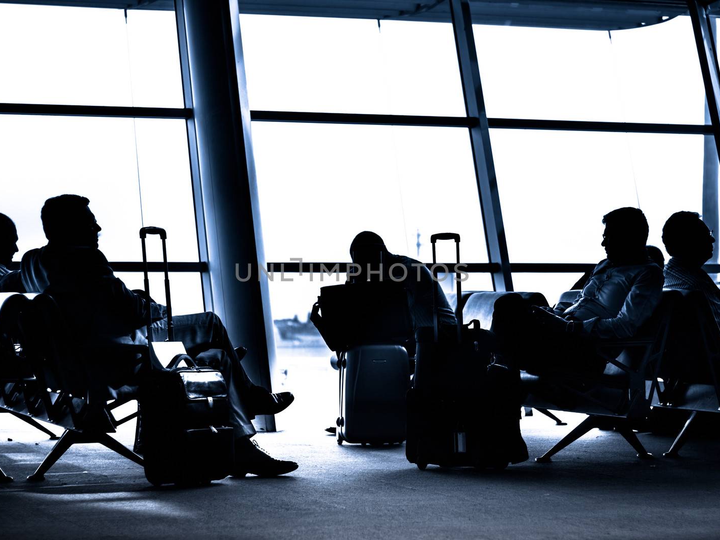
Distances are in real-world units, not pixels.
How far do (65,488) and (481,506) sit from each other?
5.01 ft

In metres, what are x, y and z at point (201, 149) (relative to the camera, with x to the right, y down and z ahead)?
(-1.18, -0.89, 6.73)

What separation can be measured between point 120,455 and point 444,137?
13.5 feet

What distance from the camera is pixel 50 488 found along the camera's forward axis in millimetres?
3306

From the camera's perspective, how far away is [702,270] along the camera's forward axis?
169 inches

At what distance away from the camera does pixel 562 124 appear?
310 inches

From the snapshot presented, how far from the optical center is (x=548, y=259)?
24.9ft

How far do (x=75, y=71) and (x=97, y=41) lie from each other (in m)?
0.33

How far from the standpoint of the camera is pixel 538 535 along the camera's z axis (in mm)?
2357

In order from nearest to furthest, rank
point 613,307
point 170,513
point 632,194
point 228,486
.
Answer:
point 170,513 < point 228,486 < point 613,307 < point 632,194

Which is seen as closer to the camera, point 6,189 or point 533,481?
point 533,481

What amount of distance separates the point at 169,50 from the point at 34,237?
181 cm

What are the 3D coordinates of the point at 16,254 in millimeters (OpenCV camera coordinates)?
(-2432, -111, 6415)

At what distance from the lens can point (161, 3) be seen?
713 centimetres

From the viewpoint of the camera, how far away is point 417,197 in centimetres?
747

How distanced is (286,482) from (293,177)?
157 inches

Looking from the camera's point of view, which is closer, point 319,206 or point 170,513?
point 170,513

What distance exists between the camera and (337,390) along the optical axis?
7256 mm

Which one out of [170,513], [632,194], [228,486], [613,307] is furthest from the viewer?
[632,194]

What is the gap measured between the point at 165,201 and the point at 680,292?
4106 millimetres

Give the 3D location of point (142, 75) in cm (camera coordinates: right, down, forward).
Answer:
(-167, -150, 697)

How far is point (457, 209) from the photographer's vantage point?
755cm

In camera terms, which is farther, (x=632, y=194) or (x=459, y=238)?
(x=632, y=194)
